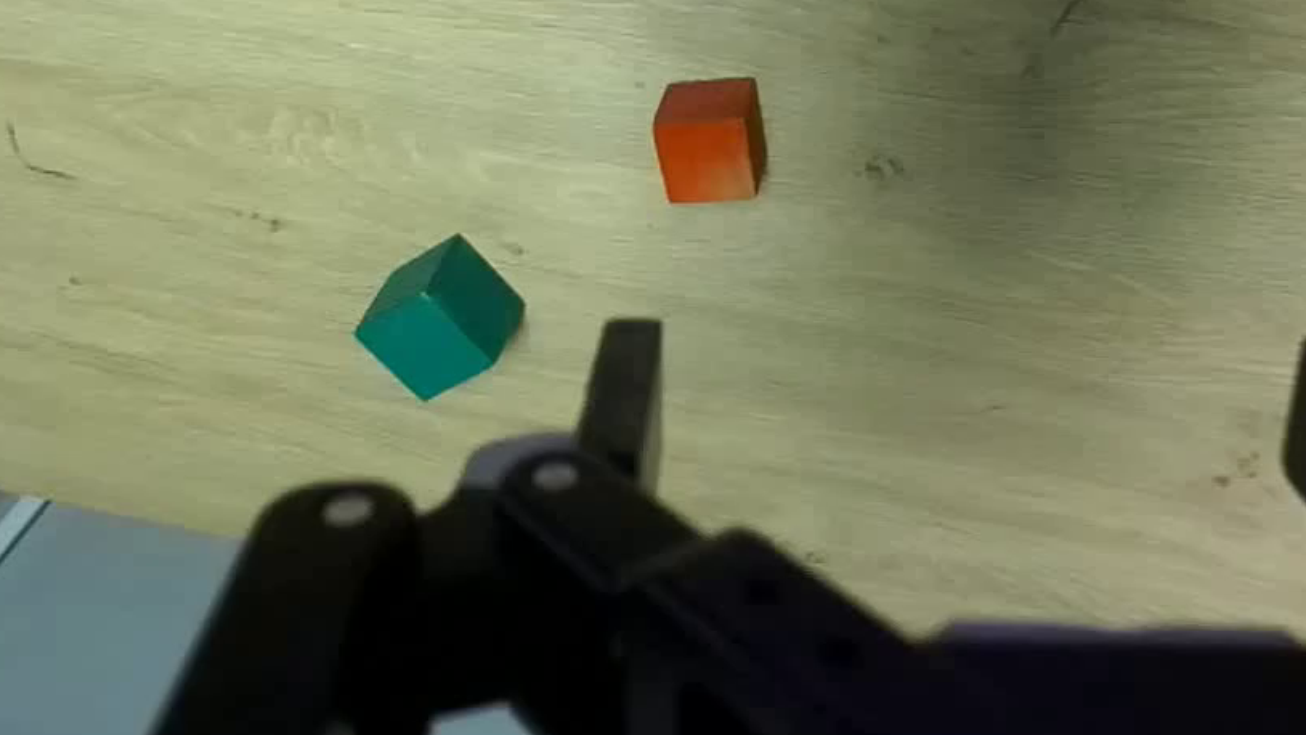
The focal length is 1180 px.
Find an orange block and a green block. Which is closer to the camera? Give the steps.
Orange block: pixel (705, 124), depth ~ 49.1 cm
Green block: pixel (442, 316), depth ~ 55.9 cm
Compare the depths: 49.1 < 55.9
Closer: orange block
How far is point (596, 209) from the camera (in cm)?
56.0
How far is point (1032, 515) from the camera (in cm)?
64.0
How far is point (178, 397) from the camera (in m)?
0.673
